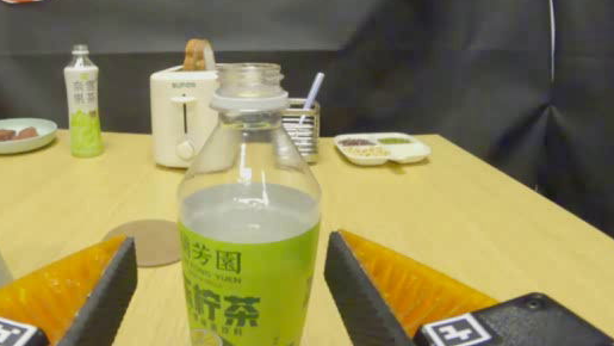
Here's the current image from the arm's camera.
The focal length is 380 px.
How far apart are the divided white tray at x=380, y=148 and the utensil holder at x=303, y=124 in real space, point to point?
0.145 m
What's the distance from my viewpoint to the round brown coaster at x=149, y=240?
0.365 m
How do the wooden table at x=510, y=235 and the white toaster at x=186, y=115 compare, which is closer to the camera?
the wooden table
